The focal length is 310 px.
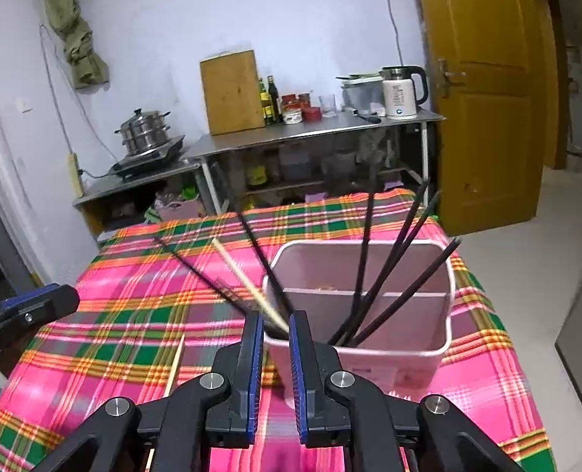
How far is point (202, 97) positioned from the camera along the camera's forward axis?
154.0cm

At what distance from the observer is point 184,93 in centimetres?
152.4

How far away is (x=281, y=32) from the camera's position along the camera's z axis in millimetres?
1381

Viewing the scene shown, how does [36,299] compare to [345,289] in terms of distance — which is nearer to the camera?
[36,299]

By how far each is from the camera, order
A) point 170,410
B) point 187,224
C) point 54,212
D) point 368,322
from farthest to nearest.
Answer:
point 54,212 > point 187,224 > point 368,322 > point 170,410

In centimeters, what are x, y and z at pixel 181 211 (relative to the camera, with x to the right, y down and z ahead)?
(-50.5, -11.6, 135.8)

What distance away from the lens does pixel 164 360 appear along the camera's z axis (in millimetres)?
356

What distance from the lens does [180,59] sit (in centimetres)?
142.6

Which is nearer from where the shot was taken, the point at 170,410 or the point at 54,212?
the point at 170,410

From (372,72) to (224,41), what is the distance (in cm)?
82.1

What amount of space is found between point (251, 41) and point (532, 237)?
6.490ft

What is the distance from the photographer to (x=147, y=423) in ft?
0.201

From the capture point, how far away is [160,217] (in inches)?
54.37

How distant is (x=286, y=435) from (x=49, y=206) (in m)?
1.468

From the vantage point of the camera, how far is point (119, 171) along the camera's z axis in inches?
50.12

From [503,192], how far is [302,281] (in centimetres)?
173.8

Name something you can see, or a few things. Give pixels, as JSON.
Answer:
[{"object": "green rag", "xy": [71, 14]}]

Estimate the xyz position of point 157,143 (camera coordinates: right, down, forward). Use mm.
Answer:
(-651, -462, 1372)
